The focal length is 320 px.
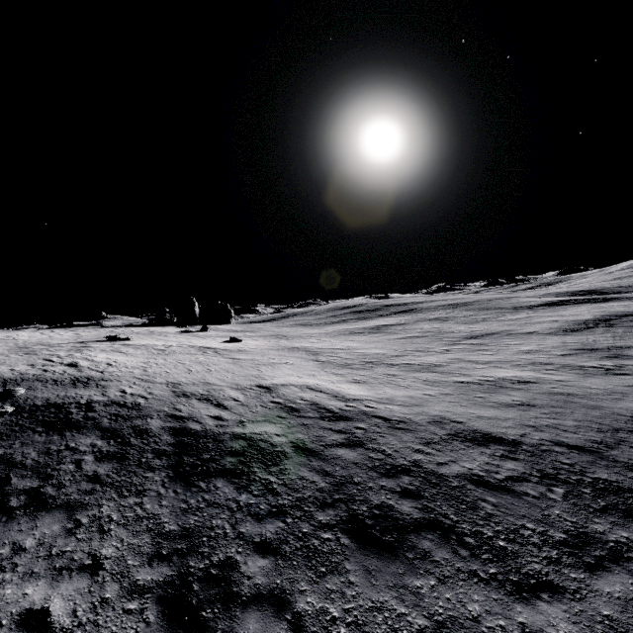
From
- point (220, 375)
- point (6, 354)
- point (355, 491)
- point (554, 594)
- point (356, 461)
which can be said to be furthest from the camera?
point (6, 354)

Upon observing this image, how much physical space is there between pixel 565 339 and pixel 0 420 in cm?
3722

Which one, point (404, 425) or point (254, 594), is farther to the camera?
point (404, 425)

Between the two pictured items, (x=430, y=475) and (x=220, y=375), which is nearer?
(x=430, y=475)

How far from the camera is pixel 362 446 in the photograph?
11.5 m

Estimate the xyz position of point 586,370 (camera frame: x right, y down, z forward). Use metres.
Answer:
(15.90, 3.18, 18.67)

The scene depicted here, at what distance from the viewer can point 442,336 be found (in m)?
36.7

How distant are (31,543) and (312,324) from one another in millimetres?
67640

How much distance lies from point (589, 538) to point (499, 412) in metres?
7.01

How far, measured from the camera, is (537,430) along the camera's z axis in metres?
12.1

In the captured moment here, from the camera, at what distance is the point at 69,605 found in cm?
597

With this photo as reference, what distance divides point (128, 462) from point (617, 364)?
26.0m

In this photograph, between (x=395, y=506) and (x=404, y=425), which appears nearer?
(x=395, y=506)

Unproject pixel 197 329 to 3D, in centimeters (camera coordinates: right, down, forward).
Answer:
(-2328, 261, 6181)

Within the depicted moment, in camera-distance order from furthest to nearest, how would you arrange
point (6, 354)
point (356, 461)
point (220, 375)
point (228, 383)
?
point (6, 354)
point (220, 375)
point (228, 383)
point (356, 461)

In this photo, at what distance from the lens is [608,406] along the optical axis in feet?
44.9

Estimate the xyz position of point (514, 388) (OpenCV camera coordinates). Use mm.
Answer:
(10534, 3809, 16812)

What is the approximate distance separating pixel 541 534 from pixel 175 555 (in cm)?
847

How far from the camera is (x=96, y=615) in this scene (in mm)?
5832

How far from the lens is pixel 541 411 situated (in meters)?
13.7

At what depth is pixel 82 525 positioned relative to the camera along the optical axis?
7789 millimetres

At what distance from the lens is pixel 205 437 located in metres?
12.0

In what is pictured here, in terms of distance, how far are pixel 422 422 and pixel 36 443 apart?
14.4 meters
